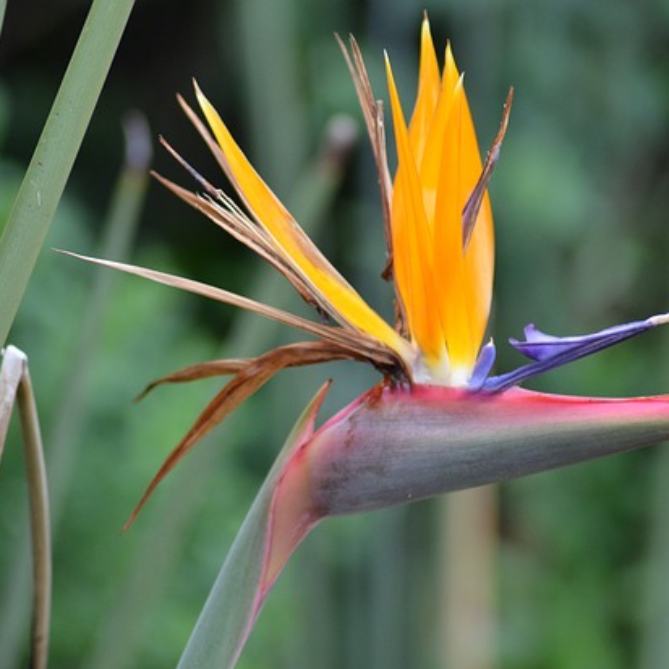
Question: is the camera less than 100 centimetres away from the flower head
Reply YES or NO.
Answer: YES.

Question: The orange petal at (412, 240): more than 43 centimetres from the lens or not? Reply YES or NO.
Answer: YES.

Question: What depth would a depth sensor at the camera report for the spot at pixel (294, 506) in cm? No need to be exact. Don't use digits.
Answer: Fifty-nine centimetres.

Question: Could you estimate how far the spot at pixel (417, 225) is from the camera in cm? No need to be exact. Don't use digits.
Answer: Sixty-two centimetres.

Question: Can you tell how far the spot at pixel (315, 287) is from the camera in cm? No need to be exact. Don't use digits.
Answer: Sixty-one centimetres.

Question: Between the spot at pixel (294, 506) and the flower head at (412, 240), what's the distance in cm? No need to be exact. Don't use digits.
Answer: Nine centimetres.

